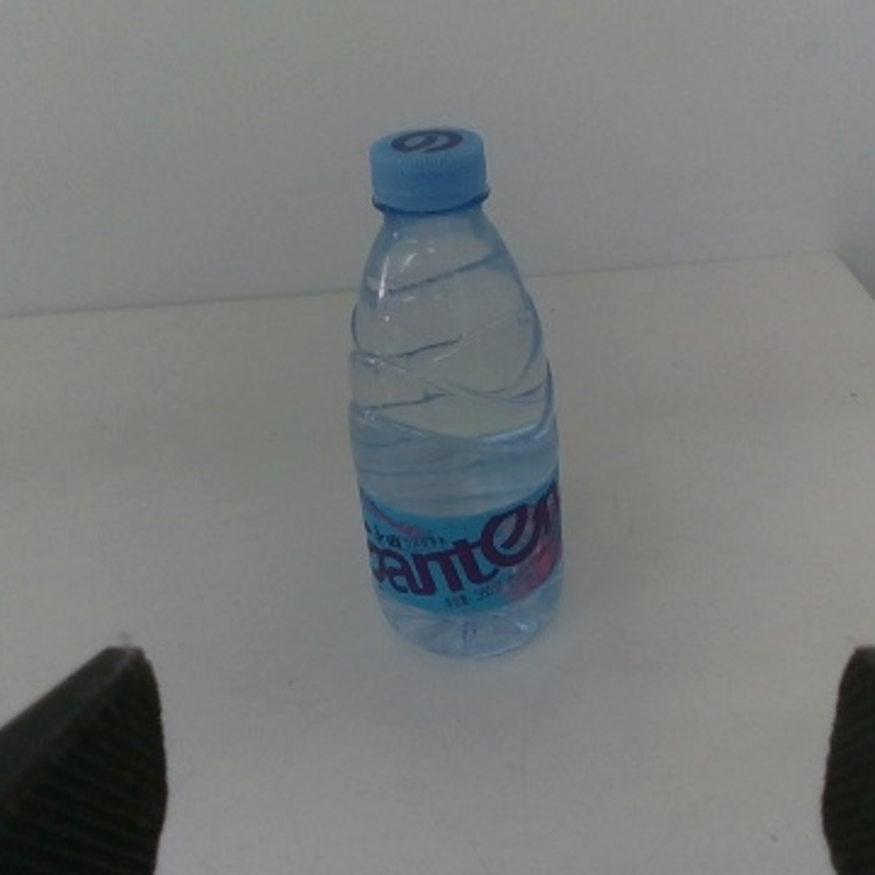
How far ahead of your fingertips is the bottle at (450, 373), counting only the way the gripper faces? 7.9 inches forward.
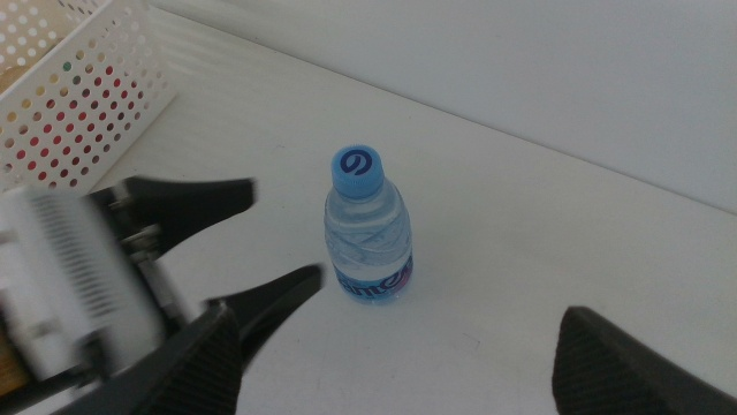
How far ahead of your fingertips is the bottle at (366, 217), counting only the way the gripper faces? 8.3 inches forward.
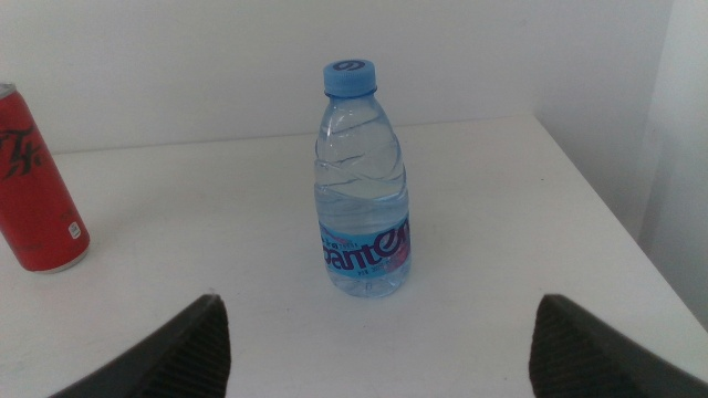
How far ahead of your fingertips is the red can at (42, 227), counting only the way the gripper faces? 10.7 inches forward.
